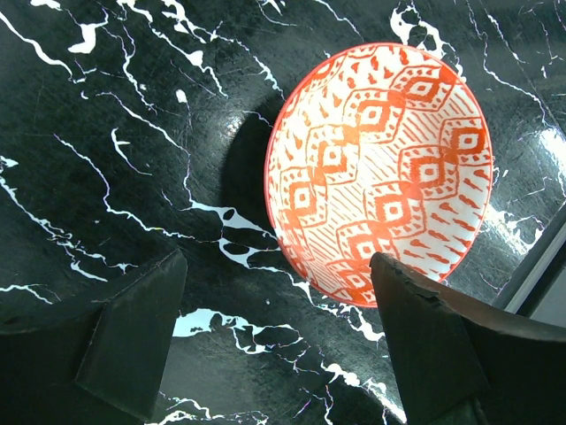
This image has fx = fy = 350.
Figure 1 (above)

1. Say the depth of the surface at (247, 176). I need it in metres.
0.191 m.
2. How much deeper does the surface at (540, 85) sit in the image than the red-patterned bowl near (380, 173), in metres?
by 0.045 m
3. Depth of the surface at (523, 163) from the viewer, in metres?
Looks like 0.252 m.
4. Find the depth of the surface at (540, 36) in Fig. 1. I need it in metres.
0.242 m or so.
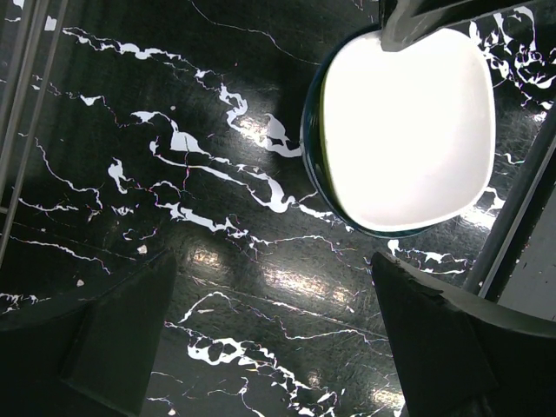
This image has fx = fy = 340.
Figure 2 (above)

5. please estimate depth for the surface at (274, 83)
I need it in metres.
It's roughly 0.229 m from the lens.
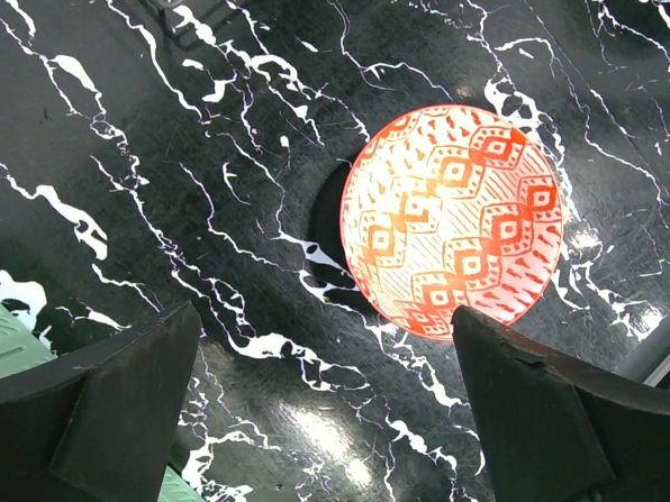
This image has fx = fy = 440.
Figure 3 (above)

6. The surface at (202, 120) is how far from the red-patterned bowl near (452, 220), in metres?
It comes to 0.159 m.
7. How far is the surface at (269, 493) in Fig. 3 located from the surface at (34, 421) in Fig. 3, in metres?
They're about 0.229 m apart.
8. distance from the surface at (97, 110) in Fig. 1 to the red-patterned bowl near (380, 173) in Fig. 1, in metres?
Straight line: 0.154 m.
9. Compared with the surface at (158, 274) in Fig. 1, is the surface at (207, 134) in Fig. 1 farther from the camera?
Yes.
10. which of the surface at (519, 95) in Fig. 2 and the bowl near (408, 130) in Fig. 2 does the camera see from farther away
The surface at (519, 95) in Fig. 2 is the farther one.
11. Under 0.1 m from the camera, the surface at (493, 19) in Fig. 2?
No.
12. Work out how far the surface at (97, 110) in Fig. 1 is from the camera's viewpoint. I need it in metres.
Looks like 0.165 m.
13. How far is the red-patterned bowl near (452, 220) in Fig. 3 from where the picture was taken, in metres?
Close to 0.266 m.
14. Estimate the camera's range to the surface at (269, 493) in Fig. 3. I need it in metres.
About 0.259 m from the camera.
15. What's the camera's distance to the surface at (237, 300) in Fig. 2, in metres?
Maybe 0.256 m.
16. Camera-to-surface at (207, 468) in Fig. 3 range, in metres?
It's about 0.254 m away.
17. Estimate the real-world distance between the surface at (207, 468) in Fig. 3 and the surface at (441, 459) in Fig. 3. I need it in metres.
About 0.145 m, straight-line.
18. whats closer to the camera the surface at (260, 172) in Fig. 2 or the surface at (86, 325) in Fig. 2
The surface at (86, 325) in Fig. 2, it seems.
